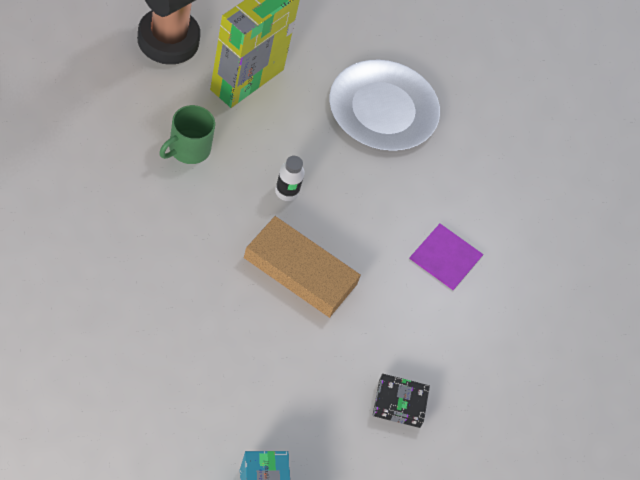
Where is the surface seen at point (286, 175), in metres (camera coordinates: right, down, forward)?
(-0.059, -0.114, 2.507)

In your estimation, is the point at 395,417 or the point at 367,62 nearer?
the point at 395,417

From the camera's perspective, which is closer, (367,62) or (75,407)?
(75,407)

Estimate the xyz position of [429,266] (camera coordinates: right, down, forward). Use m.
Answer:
(0.196, 0.047, 2.534)

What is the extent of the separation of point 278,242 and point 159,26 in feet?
1.599

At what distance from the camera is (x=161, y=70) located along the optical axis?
2.672 metres

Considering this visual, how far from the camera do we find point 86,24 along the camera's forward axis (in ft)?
8.859

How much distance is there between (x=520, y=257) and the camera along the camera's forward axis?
8.475 feet

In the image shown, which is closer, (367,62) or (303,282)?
(303,282)

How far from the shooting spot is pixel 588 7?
2941 mm

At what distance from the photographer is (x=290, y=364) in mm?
2391

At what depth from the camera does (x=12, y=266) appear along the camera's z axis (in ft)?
7.880

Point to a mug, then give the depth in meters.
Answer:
(190, 135), 2.600 meters

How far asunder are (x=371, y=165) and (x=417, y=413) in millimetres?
518

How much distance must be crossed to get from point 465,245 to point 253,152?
1.393 feet

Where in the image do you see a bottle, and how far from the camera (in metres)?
(290,179), 2.509 metres

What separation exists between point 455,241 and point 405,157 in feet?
0.655

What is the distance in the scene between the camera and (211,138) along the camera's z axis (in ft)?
8.329

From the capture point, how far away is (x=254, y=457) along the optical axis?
87.01 inches
